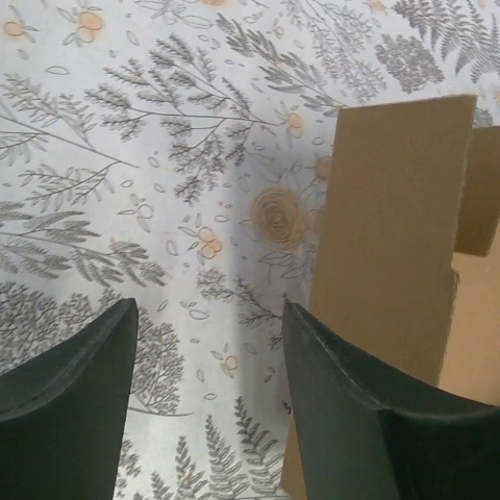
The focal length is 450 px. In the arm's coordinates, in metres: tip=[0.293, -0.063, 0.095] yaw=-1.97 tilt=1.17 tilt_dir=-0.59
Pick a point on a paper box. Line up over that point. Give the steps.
Paper box: pixel (475, 278)
Where the gripper would land: (141, 331)
Offset right in the image ≈ 0.207 m
Offset up in the image ≈ 0.039 m
Image right, in the arm's axes = (cos(yaw), sin(yaw)) = (cos(-1.97), sin(-1.97)) = (-0.389, -0.921)
Image up, in the arm's axes = (-sin(yaw), cos(yaw)) = (0.921, -0.389)
Move = offset right · image right + offset up · image up = 0.207 · (-0.389, -0.921) + 0.039 · (0.921, -0.389) = (-0.045, -0.206) m
Goal = tip + move = (0.293, -0.063) + (-0.045, -0.206) = (0.248, -0.269) m
Length of the move = √((-0.045)² + (-0.206)²) = 0.211 m
Lined up to begin with (within 0.02 m)? 0.211 ≥ 0.02, so no
